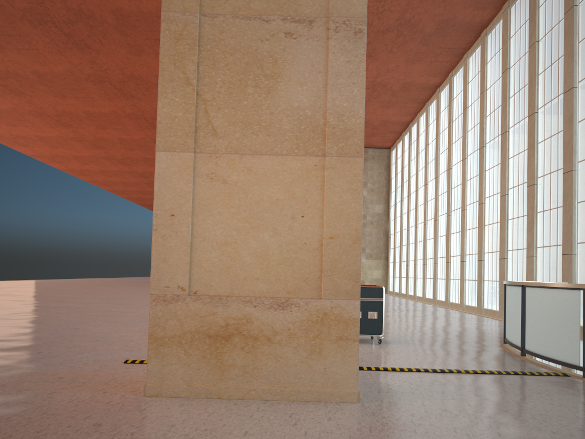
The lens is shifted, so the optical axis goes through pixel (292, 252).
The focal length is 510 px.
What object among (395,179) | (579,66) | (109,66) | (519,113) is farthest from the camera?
(395,179)

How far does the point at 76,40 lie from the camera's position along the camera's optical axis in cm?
3471

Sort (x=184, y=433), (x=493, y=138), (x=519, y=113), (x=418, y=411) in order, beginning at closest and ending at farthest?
(x=184, y=433) < (x=418, y=411) < (x=519, y=113) < (x=493, y=138)

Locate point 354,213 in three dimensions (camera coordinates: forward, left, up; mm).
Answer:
(7311, -896, 566)

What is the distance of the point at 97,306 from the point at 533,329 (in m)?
19.2

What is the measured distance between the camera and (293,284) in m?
7.29

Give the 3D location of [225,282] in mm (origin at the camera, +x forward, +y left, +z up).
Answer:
(7295, 969, -424)

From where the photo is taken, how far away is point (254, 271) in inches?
287

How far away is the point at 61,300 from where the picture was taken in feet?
88.6

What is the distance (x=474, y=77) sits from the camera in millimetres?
33436

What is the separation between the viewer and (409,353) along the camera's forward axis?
1193cm

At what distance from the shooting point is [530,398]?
7742 mm

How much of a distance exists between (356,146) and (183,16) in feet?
10.5

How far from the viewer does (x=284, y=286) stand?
7.29 meters

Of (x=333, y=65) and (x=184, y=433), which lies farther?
(x=333, y=65)

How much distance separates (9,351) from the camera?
10.6m

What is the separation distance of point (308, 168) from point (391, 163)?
55.6 m

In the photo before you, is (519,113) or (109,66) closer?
(519,113)

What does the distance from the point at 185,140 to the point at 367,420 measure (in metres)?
4.60

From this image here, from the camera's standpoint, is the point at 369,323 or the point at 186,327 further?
the point at 369,323

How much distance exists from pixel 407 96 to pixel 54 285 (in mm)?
36498

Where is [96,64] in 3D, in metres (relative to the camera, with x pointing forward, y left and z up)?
(38.80, 15.02, 14.41)

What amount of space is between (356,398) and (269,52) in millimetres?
5165
